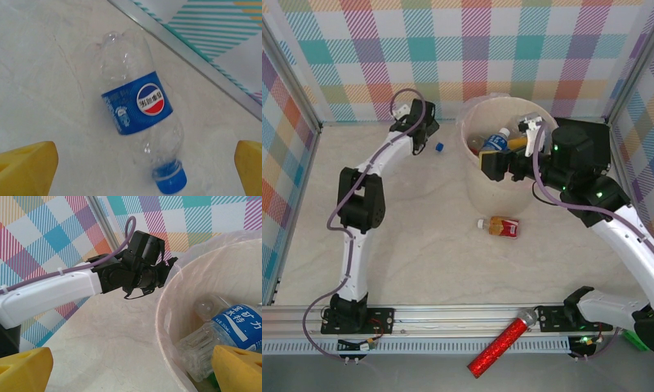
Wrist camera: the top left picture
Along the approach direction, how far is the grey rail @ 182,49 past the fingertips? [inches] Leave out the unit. 7.9
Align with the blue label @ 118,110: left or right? left
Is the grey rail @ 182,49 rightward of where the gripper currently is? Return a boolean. True
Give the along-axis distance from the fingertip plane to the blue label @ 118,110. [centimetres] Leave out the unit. 6.6
